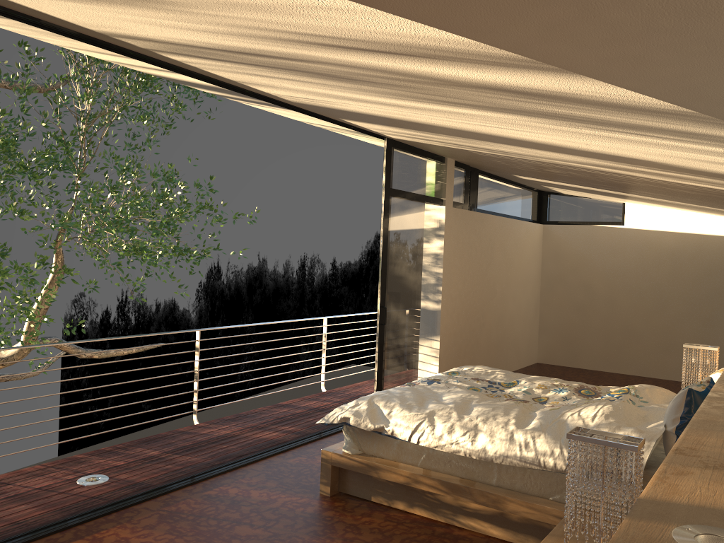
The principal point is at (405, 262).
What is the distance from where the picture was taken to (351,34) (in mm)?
2193

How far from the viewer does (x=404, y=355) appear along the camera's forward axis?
5.89 metres

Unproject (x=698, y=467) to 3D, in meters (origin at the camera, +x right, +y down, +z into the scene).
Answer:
(0.70, 0.49, 1.50)

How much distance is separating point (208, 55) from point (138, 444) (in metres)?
2.90

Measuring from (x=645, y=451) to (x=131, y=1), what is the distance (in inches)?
112

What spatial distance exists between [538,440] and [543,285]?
19.4ft

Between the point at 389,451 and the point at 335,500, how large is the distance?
45 centimetres

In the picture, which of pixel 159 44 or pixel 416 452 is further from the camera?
pixel 416 452

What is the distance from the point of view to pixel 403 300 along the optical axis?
19.1 feet

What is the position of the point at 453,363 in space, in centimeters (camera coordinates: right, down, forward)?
(51, 109, 669)

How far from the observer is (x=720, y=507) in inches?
49.6

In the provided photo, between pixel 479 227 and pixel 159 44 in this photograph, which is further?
pixel 479 227

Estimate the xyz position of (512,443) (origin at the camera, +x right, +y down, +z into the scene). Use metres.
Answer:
(0.55, 0.93, 3.20)

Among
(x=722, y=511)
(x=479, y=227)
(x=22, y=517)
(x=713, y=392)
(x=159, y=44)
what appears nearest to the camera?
(x=722, y=511)

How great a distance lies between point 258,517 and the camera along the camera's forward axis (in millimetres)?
3381

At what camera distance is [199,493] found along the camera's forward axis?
3677 millimetres

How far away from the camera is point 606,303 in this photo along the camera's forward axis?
333 inches

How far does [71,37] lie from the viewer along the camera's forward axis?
3154mm

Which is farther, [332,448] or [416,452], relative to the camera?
[332,448]

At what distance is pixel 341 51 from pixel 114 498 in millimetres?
2789

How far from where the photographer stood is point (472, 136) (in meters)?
4.39

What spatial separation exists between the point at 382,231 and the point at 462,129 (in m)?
1.61

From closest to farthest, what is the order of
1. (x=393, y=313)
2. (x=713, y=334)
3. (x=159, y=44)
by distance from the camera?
(x=159, y=44) < (x=393, y=313) < (x=713, y=334)
